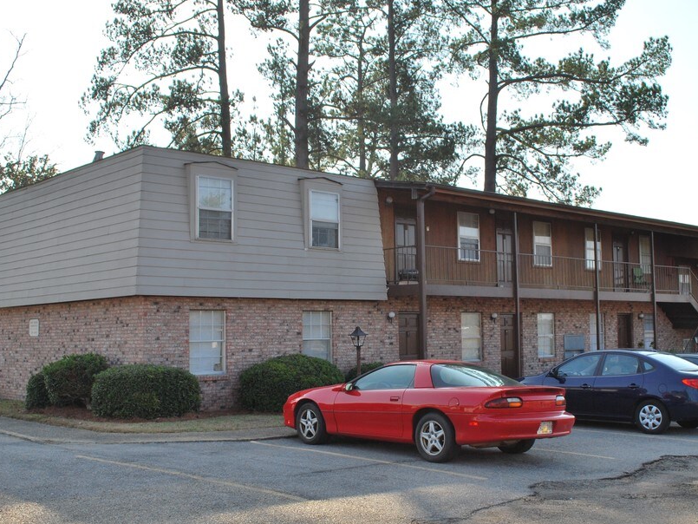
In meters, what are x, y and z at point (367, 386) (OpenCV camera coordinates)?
(0.27, 1.80, 11.52)

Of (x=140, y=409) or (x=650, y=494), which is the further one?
(x=140, y=409)

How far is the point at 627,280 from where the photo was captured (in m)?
27.4

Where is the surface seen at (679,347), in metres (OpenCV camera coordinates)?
(12.55, 3.24, 29.79)

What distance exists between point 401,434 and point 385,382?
2.68ft

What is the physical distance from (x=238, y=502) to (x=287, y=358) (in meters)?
9.66

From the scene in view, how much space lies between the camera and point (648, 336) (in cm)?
2861

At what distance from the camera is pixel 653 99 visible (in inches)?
1142

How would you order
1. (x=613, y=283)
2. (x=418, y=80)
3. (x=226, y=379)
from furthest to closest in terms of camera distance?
1. (x=418, y=80)
2. (x=613, y=283)
3. (x=226, y=379)

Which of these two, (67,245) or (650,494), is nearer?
(650,494)

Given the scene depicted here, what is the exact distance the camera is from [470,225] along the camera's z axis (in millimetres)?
23288

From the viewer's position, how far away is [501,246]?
2446 cm

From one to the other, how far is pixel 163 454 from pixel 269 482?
2875mm

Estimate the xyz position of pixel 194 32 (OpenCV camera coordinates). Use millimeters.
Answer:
(-5568, -8288, 29113)

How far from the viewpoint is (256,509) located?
7582 millimetres

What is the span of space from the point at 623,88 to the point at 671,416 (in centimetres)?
1940

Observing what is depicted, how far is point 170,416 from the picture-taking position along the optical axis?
1548cm

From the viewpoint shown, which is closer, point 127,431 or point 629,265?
point 127,431

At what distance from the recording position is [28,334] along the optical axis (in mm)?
20860

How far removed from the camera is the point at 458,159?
1346 inches

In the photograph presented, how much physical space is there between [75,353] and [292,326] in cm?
499

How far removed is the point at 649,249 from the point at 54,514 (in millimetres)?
26418

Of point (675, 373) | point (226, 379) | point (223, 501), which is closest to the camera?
point (223, 501)
